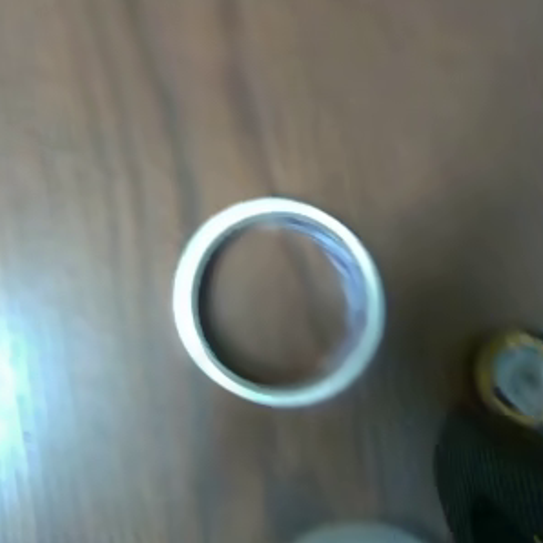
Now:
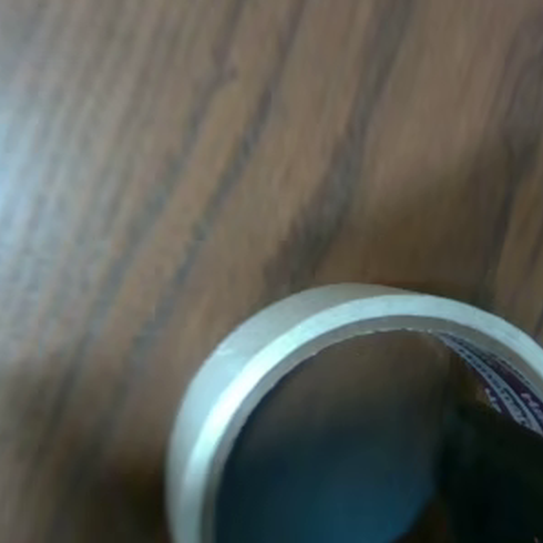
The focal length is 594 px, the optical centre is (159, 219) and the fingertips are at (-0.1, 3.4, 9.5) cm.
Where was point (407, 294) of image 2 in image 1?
[240, 204]
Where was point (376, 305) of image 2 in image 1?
[230, 216]
